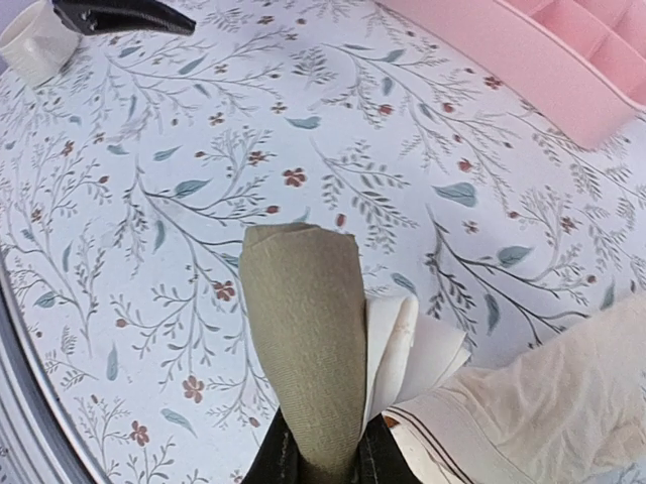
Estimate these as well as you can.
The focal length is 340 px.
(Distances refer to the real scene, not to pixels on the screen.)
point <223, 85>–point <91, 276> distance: 20.5 cm
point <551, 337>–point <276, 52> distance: 33.4 cm
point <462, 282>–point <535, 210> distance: 8.6 cm
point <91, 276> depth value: 24.0 cm
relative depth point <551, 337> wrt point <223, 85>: -8.2 cm
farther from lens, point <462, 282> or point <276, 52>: Point <276, 52>
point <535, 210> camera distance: 22.9 cm
